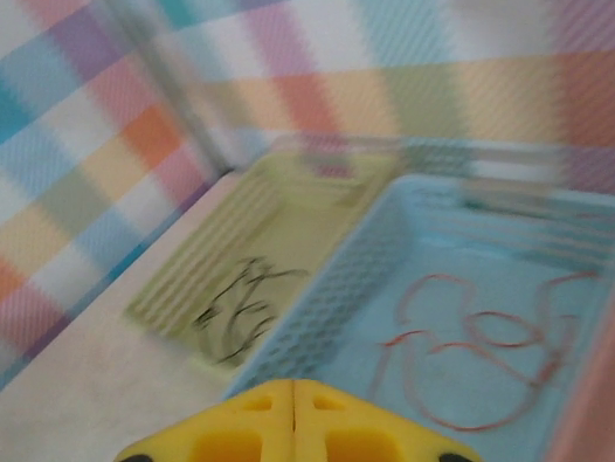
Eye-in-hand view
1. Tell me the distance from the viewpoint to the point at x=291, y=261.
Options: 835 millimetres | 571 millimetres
571 millimetres
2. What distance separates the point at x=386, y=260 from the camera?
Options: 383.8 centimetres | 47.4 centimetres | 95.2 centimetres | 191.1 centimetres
47.4 centimetres
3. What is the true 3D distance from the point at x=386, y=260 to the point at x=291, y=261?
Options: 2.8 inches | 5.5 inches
5.5 inches
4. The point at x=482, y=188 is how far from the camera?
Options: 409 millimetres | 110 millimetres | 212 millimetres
409 millimetres
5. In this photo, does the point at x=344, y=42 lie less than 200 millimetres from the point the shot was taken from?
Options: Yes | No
No
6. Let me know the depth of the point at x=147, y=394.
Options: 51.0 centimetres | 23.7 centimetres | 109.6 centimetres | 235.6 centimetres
51.0 centimetres
